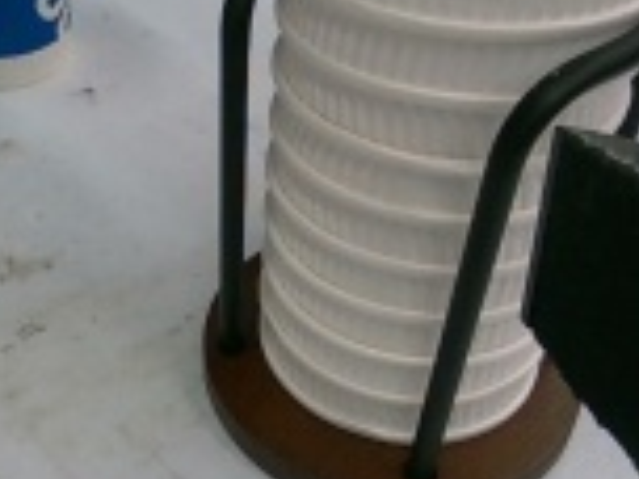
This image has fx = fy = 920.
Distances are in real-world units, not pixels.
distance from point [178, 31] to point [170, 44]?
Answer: 13mm
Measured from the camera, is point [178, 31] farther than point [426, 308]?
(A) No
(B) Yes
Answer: B
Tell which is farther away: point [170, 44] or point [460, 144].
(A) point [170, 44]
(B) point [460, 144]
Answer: A
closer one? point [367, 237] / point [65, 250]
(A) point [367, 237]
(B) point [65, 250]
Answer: A
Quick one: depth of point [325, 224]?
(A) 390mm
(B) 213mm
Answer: B
